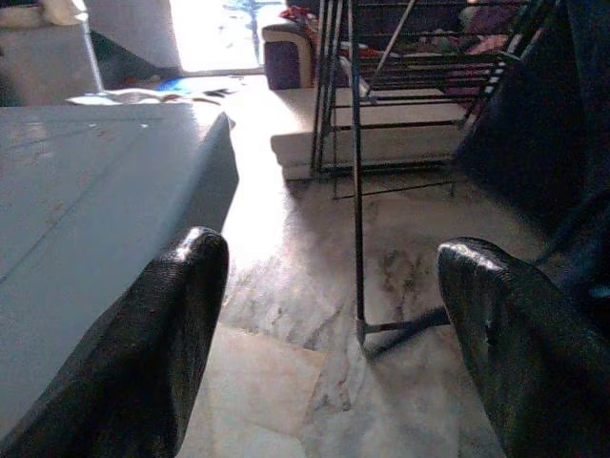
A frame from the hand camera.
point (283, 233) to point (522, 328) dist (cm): 117
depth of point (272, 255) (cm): 115
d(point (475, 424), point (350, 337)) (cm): 31
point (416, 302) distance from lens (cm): 102
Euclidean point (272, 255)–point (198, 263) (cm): 108
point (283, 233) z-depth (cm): 123
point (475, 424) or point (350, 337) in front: point (475, 424)
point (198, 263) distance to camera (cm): 8
